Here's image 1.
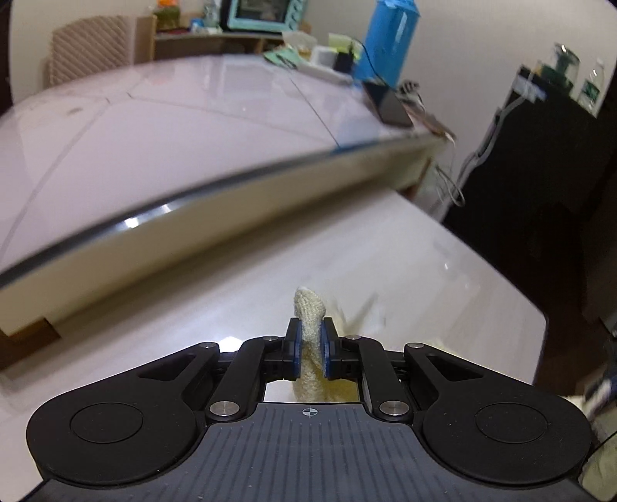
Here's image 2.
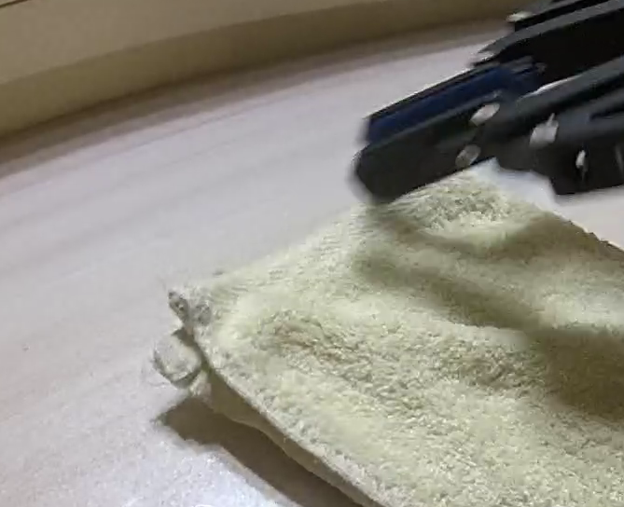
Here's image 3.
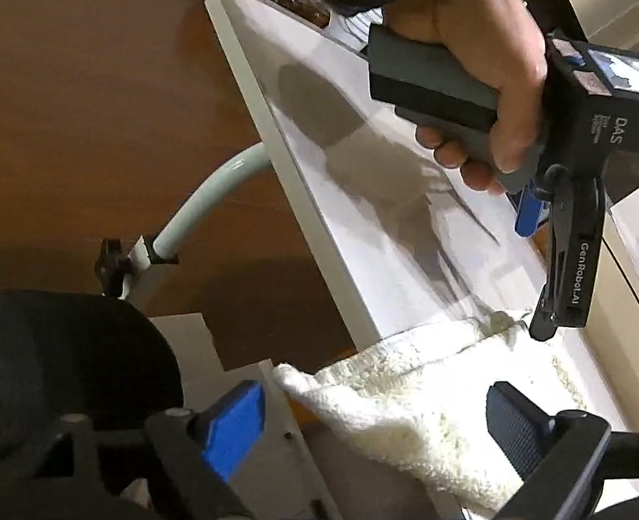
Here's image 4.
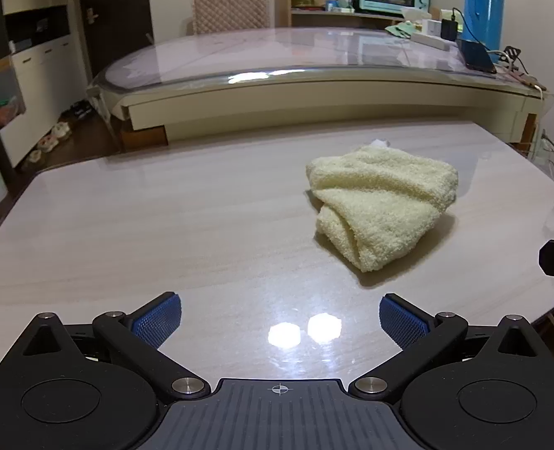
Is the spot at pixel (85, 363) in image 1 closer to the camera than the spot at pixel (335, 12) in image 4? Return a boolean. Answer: true
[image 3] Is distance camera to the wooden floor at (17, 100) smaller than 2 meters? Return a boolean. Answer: true
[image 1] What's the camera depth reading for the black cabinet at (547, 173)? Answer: about 0.608 meters
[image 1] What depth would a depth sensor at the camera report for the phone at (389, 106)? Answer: about 0.559 meters
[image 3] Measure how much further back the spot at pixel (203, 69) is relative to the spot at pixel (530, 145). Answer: about 1.280 meters
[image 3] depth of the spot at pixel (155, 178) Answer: about 1.084 meters
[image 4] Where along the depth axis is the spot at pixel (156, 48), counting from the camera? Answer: about 0.738 meters
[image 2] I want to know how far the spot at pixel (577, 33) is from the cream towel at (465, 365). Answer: about 0.115 meters
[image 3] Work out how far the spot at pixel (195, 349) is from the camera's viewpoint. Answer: about 0.553 meters
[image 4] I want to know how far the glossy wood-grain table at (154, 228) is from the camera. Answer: about 0.297 meters
